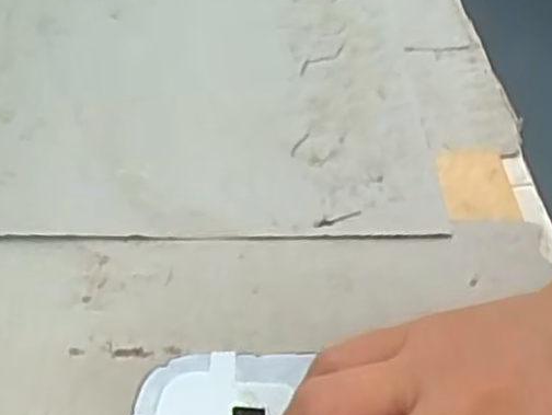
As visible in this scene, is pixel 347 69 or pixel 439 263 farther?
pixel 347 69

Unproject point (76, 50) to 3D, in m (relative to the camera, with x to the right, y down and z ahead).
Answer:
(-0.093, -0.073, 0.366)

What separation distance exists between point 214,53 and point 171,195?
89 millimetres

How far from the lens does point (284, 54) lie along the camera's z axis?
0.372 metres

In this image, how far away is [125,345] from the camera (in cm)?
26.9

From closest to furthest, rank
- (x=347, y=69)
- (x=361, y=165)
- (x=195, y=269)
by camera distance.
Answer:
(x=195, y=269) < (x=361, y=165) < (x=347, y=69)

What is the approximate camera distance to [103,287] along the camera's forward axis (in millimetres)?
283

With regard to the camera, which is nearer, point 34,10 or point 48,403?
point 48,403

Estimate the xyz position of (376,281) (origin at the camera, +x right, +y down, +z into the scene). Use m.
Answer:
(0.037, 0.027, 0.291)

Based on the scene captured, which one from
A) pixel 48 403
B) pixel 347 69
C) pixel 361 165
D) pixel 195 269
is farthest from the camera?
pixel 347 69

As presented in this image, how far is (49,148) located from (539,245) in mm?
198

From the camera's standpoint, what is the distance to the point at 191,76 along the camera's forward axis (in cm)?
35.4

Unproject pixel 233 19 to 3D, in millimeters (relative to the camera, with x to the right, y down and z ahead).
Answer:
(-21, -92, 385)

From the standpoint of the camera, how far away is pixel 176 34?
1.244 ft

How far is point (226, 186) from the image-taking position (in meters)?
0.311

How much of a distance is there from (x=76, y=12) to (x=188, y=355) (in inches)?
7.89

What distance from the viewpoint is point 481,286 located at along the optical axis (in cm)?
29.2

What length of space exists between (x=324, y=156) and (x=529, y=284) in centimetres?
9.5

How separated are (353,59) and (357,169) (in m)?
0.073

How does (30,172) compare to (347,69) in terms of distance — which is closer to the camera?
(30,172)

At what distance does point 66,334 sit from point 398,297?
4.59 inches

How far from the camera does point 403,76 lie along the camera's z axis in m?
0.367

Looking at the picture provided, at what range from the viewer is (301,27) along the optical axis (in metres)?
0.386
